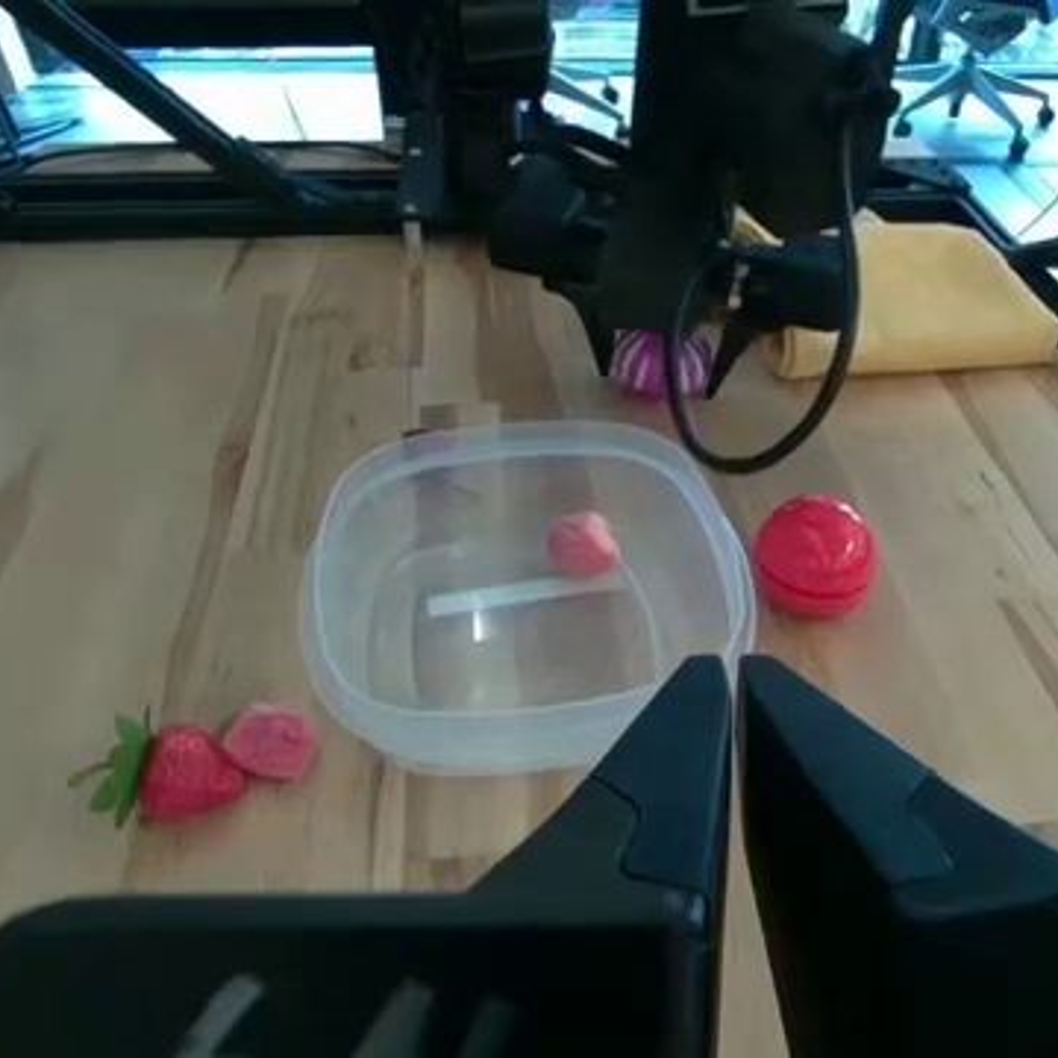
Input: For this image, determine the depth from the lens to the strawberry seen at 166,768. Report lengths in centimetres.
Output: 33.4 cm
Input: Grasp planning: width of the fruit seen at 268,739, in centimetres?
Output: 3.4 cm
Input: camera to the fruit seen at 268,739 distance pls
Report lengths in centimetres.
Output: 35.4 cm
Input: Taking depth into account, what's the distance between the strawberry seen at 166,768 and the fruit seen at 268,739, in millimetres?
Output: 36 mm
